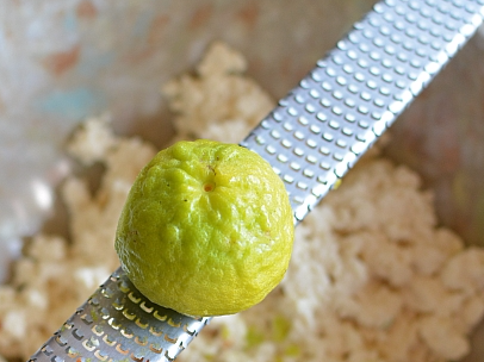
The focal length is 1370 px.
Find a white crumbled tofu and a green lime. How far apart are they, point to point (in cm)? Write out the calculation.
White crumbled tofu: at (292, 343), depth ≈ 44.6 cm
Green lime: at (205, 228), depth ≈ 35.0 cm
Gap in the image plane ≈ 4.3 cm
Depth gap = 44.6 − 35.0 = 9.6 cm
Distance = √(gap in the image plane² + depth gap²) = √(4.3² + 9.6²) = 10.5 cm
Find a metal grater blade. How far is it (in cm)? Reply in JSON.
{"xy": [297, 155], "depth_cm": 39.1}
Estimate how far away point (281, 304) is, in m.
0.45
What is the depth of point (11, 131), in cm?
47.1
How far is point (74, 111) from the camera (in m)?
0.48
